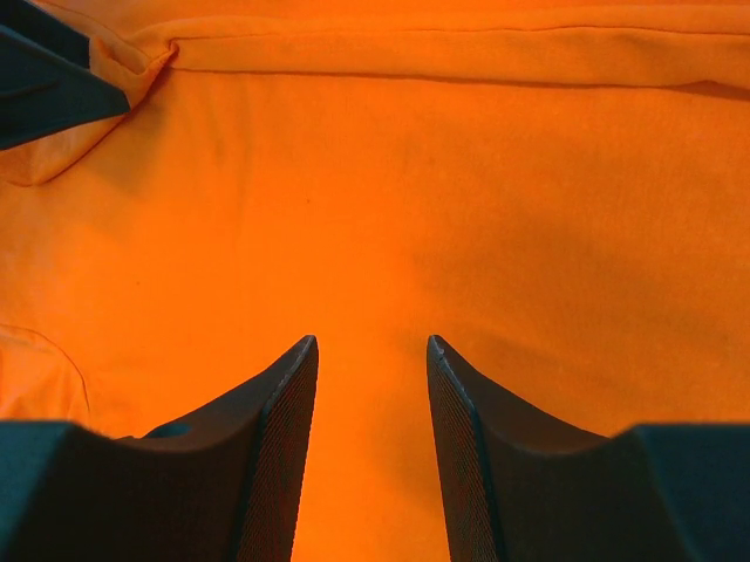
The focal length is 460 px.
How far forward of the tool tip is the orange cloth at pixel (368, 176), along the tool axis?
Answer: 0.102 m
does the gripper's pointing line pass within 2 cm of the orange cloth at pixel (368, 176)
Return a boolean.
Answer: true
